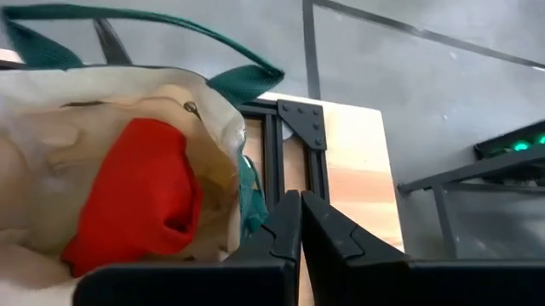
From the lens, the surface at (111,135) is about 21.4 cm away.
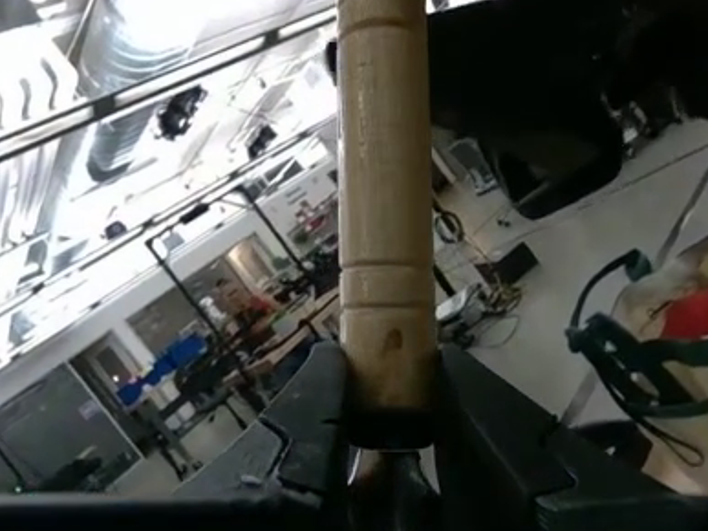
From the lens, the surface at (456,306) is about 460.7 cm away.
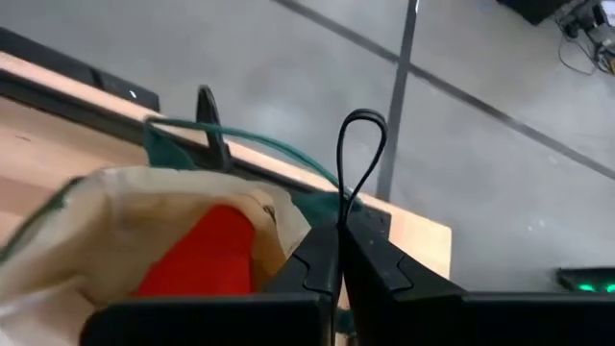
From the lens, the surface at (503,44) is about 236.7 cm away.
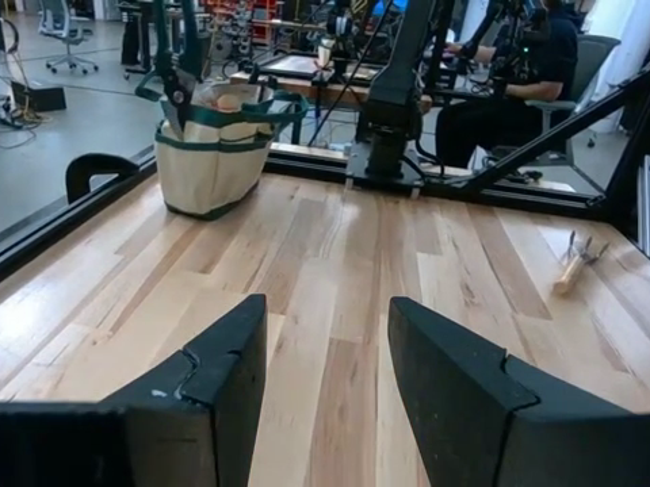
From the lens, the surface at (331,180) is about 74.9 cm away.
